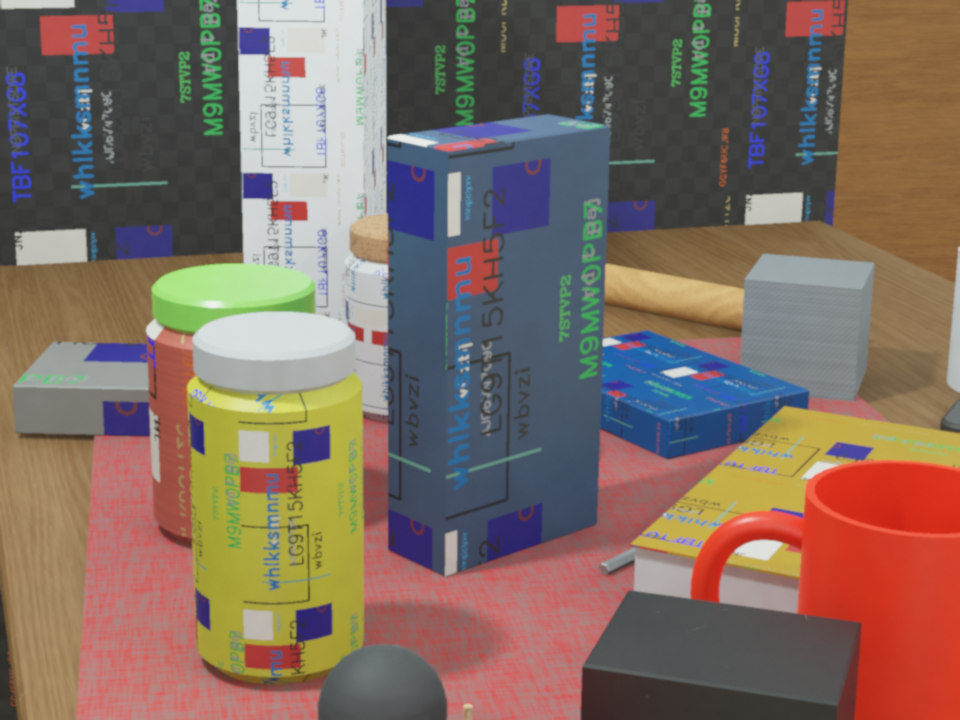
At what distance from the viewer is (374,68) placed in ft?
3.439

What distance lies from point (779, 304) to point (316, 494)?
41.9cm

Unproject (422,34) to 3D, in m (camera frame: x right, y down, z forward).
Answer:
(-0.041, -0.231, 1.318)

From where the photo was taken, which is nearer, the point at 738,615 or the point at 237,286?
the point at 738,615

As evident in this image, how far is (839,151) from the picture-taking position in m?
4.453

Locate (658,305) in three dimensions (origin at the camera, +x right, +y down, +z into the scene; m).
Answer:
(0.112, -0.034, 1.165)

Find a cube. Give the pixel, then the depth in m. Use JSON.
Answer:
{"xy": [808, 322], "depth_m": 0.998}

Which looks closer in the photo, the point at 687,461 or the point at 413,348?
the point at 413,348

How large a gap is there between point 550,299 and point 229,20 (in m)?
0.581

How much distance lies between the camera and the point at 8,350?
42.69 inches

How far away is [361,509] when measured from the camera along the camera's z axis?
0.676 meters

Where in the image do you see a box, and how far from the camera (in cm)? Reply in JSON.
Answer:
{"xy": [684, 396], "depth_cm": 93.9}

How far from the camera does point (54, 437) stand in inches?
36.94

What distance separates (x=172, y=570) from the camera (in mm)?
772

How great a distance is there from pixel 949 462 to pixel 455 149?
10.69 inches

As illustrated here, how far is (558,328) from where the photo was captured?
30.72 inches

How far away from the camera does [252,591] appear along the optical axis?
65.7 centimetres

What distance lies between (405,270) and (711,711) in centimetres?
27.4
